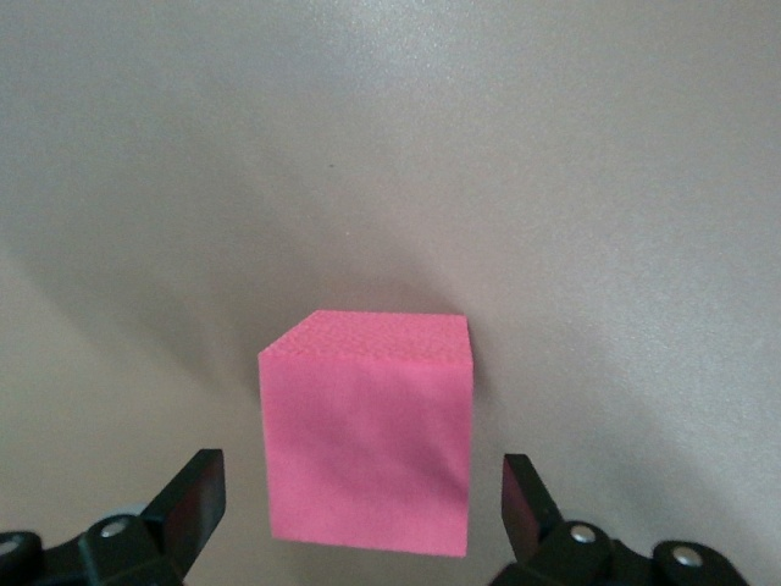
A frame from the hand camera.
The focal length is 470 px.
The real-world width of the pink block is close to six centimetres.
